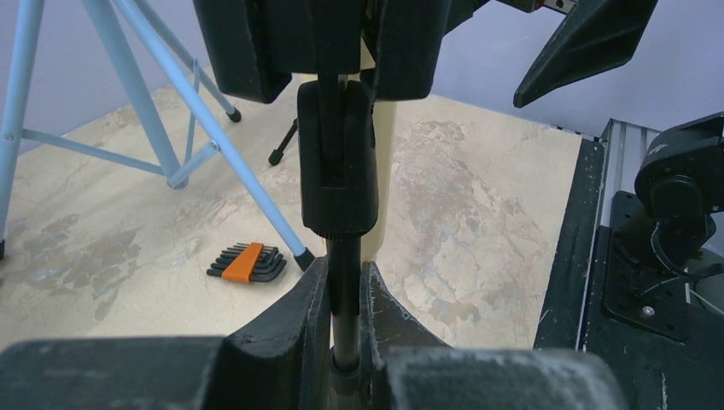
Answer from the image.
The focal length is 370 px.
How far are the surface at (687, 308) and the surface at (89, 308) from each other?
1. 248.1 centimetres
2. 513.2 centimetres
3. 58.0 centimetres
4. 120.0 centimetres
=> 3.
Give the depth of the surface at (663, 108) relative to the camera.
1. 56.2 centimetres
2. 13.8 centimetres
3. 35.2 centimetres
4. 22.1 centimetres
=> 1.
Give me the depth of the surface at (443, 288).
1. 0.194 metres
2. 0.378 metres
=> 2.
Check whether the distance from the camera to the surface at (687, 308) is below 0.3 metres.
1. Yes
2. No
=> 2.
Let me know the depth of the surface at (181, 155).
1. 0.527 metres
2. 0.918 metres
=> 1.
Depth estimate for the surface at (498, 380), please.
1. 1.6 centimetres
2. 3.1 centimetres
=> 2.
